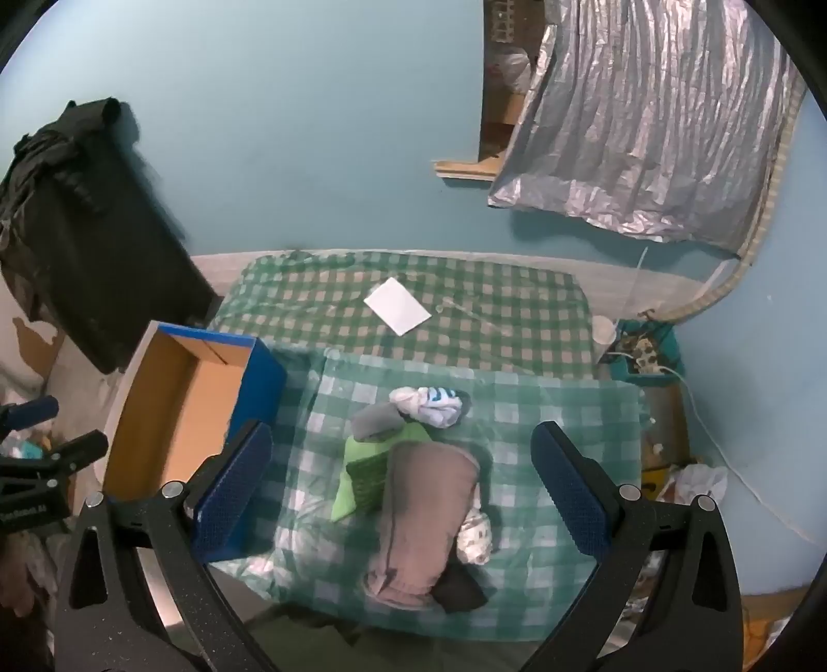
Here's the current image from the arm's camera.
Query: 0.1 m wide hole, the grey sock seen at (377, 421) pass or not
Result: Yep
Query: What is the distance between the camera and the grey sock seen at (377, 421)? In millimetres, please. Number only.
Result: 404
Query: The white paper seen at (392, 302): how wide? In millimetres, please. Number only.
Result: 117
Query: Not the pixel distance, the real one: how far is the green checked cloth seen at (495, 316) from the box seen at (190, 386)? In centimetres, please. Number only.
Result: 80.3
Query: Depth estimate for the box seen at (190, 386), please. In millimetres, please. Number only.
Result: 484
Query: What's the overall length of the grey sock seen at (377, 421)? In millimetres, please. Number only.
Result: 67
